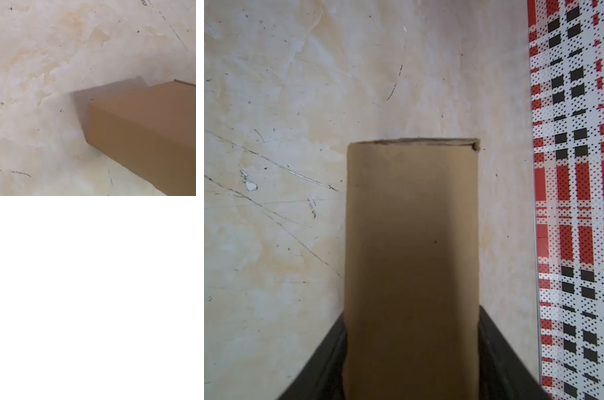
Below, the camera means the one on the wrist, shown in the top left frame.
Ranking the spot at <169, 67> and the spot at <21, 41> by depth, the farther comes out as the spot at <169, 67>.
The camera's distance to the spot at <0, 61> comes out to 0.321 meters.
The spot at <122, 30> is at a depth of 0.473 meters.
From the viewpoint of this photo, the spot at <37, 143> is 0.307 meters away.
